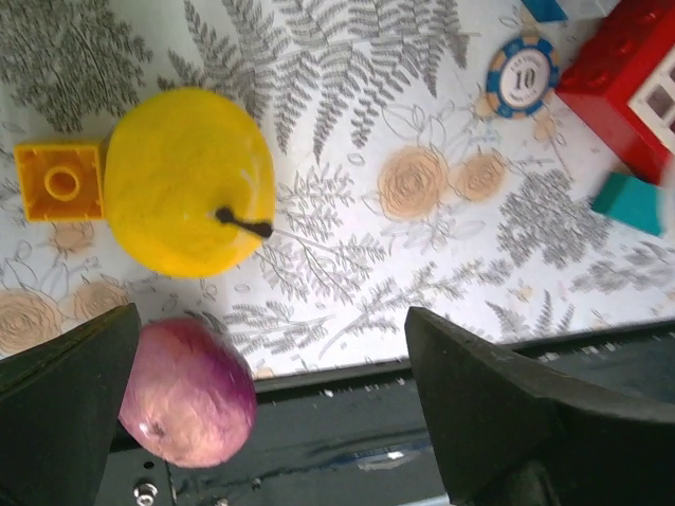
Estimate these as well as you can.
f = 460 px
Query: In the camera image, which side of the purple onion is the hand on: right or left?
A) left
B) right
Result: B) right
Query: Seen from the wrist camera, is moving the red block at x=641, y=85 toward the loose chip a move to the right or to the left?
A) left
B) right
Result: A) left
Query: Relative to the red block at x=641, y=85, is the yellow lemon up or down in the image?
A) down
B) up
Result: A) down
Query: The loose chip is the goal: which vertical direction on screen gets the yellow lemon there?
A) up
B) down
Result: A) up
